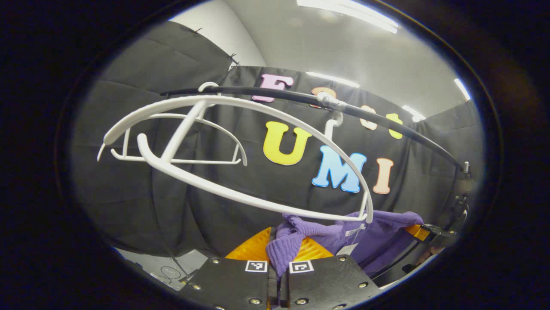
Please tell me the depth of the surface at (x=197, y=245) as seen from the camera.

78.1 cm.

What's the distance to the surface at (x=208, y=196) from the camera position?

85.2 cm.

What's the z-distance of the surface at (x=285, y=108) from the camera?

99.1 cm.

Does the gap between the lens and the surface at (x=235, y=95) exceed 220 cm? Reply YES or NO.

NO.

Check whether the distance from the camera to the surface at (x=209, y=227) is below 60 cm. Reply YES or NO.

NO.

